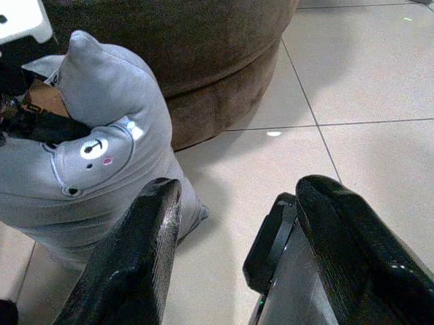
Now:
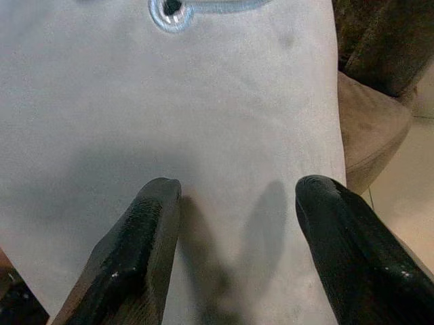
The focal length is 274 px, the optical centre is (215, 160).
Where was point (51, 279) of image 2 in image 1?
out of view
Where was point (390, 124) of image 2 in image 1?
out of view
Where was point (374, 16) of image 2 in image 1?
out of view
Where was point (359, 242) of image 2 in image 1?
on the gripper
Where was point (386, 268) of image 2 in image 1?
on the gripper
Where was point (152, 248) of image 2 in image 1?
on the gripper
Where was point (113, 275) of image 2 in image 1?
on the gripper
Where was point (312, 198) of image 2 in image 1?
on the gripper
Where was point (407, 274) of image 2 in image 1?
on the gripper
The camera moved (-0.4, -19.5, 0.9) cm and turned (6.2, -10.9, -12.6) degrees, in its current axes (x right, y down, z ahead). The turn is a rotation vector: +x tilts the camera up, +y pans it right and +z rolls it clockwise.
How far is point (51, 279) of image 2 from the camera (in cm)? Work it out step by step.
Same point in image 1: out of view, so can't triangulate
Estimated depth: about 11.8 cm
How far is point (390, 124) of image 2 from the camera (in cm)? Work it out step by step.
Same point in image 1: out of view, so can't triangulate
Estimated depth: about 35.7 cm
